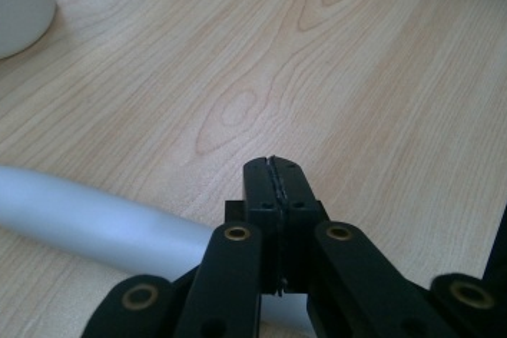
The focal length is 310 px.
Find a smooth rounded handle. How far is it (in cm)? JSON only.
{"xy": [75, 215], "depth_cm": 10.9}
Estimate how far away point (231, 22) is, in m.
0.174
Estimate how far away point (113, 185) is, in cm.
13.1
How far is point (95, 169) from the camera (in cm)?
13.3
